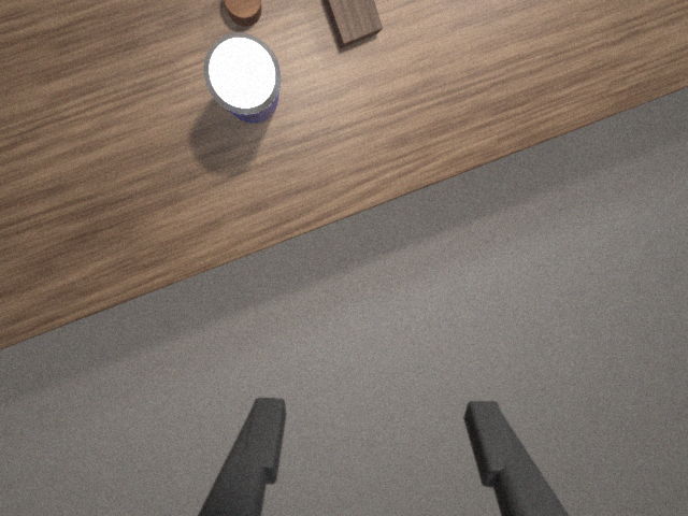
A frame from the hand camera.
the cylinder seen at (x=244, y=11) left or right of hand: left
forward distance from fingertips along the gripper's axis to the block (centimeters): 36.7
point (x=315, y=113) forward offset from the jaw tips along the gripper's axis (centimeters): 35.9
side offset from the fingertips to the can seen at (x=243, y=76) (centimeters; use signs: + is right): -8.1
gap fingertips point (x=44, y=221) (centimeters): 43.1
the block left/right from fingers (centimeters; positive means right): -0.3
